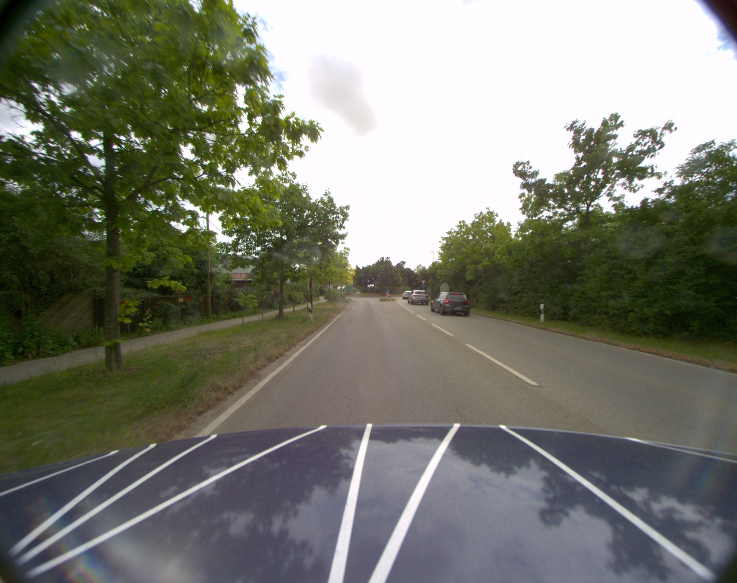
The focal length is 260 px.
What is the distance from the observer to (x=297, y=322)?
12.9 meters

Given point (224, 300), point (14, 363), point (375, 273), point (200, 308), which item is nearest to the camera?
point (14, 363)

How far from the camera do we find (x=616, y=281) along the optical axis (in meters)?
9.36

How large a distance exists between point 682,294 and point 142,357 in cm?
1500

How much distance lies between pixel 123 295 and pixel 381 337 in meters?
9.64

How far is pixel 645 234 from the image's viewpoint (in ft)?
29.5

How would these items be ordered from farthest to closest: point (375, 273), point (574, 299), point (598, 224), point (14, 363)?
point (375, 273)
point (598, 224)
point (574, 299)
point (14, 363)

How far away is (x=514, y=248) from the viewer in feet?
41.9

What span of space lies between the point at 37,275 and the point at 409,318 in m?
14.6

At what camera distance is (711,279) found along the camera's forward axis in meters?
7.78

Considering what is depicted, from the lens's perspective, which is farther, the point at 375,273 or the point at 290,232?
the point at 375,273

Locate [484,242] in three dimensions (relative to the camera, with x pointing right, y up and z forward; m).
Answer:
(9.19, 4.14, 20.74)

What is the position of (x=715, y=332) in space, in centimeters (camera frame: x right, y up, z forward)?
(1010, -110, 756)

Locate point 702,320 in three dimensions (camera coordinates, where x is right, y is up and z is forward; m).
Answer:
(9.24, -0.74, 7.19)

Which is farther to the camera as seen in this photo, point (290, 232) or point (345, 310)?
point (345, 310)

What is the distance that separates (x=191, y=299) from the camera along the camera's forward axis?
1451cm

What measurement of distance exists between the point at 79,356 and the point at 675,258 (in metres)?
18.1

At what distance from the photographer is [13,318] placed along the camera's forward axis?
7.87 meters

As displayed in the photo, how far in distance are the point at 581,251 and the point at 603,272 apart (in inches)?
127

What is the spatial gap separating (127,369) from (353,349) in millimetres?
4863

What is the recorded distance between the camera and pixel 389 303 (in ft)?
102

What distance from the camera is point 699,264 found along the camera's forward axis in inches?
282

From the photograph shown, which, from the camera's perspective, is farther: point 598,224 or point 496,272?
point 496,272
